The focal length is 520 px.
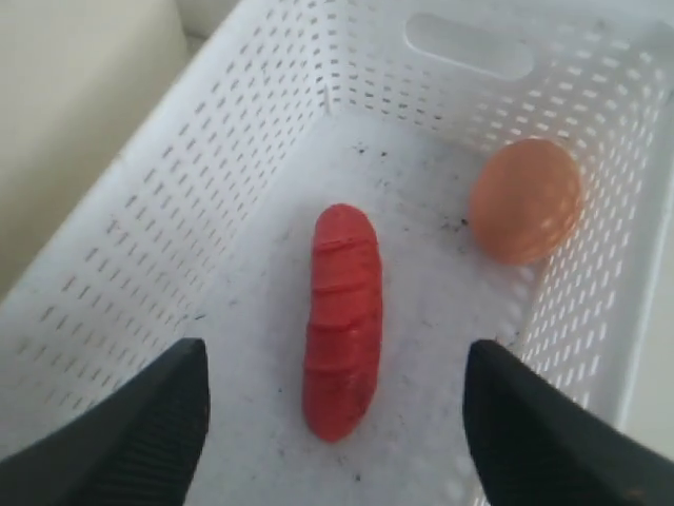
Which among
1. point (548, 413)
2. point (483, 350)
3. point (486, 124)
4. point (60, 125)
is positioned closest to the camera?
point (548, 413)

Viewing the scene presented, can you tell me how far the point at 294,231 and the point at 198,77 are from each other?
0.287 ft

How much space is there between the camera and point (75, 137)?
20.1 cm

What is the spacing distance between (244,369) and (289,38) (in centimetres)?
13.3

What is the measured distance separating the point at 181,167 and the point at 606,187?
148 millimetres

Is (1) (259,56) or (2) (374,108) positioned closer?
(1) (259,56)

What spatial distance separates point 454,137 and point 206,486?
18.1 cm

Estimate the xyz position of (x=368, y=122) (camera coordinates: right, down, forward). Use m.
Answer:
(0.017, -0.055, 0.259)

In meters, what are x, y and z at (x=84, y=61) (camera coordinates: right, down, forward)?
(-0.091, -0.062, 0.191)

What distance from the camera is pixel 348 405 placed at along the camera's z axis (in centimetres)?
18.4

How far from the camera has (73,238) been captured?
139mm

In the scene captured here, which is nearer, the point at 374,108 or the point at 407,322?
the point at 407,322

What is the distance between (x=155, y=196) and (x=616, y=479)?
141 millimetres

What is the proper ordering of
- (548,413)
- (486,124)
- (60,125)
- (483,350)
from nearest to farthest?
(548,413), (483,350), (60,125), (486,124)

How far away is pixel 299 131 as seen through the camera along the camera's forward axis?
250mm

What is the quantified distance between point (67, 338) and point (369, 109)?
0.169m

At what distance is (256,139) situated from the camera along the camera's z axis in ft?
0.701

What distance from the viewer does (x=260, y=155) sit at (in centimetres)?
22.3

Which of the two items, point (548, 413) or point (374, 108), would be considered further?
point (374, 108)

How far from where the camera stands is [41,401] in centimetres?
15.0

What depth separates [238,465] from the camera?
19.1cm

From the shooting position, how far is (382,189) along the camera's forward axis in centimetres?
24.2

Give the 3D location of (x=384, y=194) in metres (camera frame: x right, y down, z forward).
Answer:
(0.023, -0.018, 0.241)
